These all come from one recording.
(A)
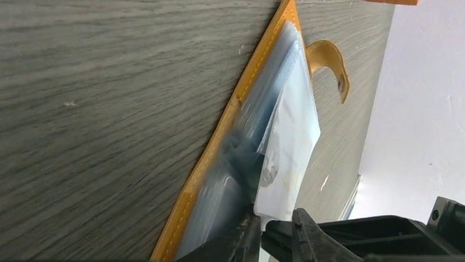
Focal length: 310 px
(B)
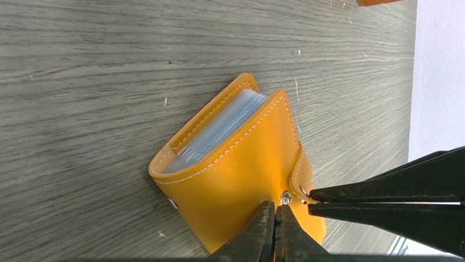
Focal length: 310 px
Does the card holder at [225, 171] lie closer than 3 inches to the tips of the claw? Yep.
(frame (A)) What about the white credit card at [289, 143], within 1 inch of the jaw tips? Nope.
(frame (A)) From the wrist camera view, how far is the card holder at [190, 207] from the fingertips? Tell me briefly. Close to 1.8 inches.
